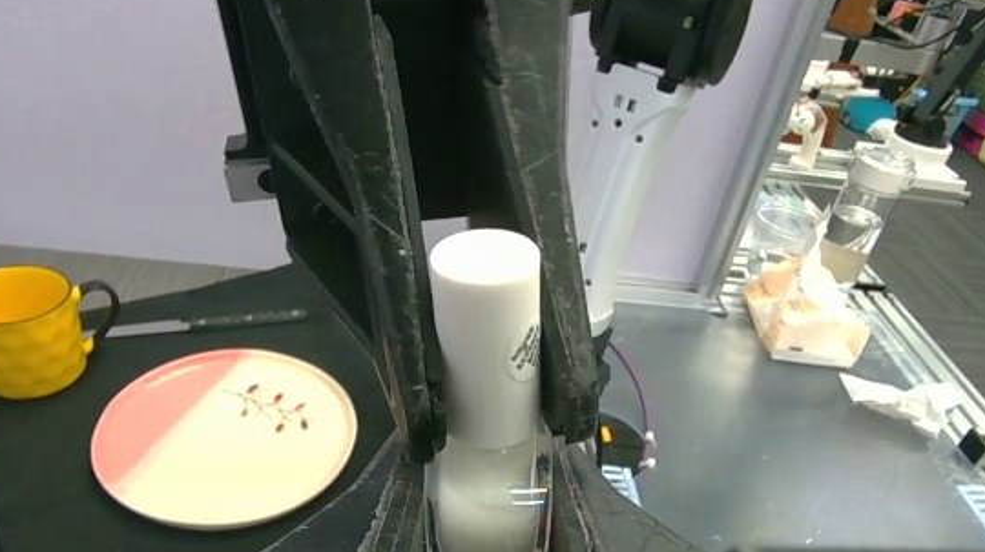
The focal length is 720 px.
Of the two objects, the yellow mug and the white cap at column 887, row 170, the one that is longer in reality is the yellow mug.
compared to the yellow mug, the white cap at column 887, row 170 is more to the right in this shot.
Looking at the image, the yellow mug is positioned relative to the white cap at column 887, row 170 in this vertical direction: down.
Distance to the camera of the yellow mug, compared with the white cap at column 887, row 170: closer.
